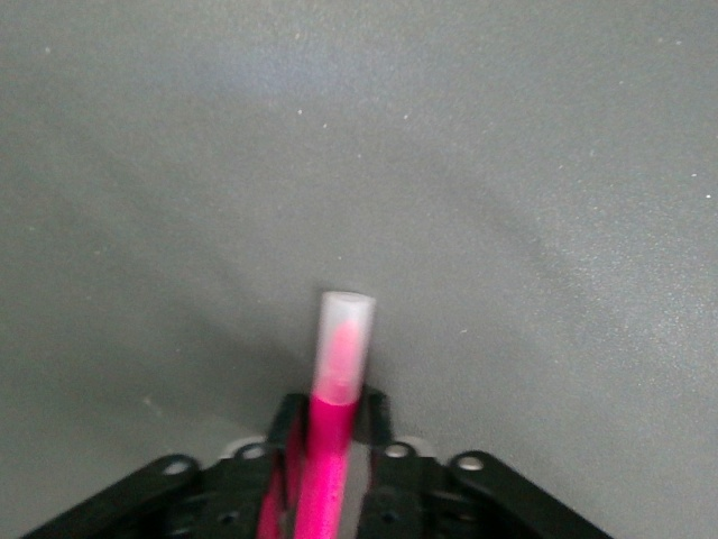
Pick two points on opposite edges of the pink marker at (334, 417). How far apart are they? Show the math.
True size ≈ 1.5 cm
Edge pixels: (309, 413), (354, 420)
Size in pixels = sqrt((354 - 309)^2 + (420 - 413)^2) = 46 px
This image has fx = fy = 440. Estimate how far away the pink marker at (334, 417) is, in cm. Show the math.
Distance = focal length * true size / size in pixels = 440 * 1.5 / 46 = 14.3 cm
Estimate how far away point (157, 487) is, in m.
0.102
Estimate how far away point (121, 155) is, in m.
0.142
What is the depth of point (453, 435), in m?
0.158
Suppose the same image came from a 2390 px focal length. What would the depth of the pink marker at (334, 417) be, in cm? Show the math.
Distance = focal length * true size / size in pixels = 2390 * 1.5 / 46 = 77.9 cm
